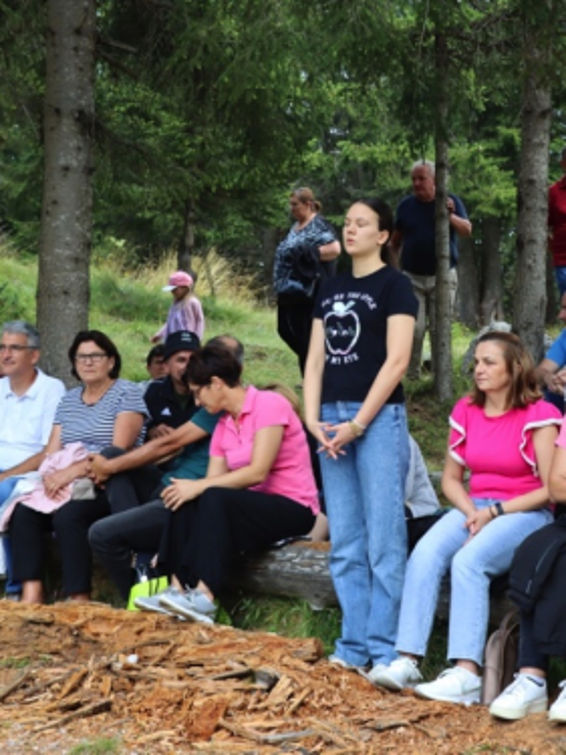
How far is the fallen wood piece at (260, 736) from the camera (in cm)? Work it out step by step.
Opposite edges: (218, 725), (313, 735)
True size ≈ 36.0 cm
Size in the image = sqrt((313 - 218)^2 + (735 - 725)^2) = 96 px
Focal length ≈ 1280 px
Depth = focal length * true size / size in the image = 1280 * 36.0 / 96 = 480.0 cm
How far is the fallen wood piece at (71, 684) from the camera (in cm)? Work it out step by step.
Opposite edges: (87, 667), (58, 698)
True size ≈ 18.4 cm
Size in the image = sqrt((87 - 58)^2 + (698 - 667)^2) = 42 px
Depth = focal length * true size / size in the image = 1280 * 18.4 / 42 = 560.8 cm
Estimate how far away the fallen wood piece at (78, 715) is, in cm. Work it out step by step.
Opposite edges: (34, 729), (113, 702)
True size ≈ 34.3 cm
Size in the image = sqrt((113 - 34)^2 + (729 - 702)^2) = 83 px
Depth = focal length * true size / size in the image = 1280 * 34.3 / 83 = 529.0 cm
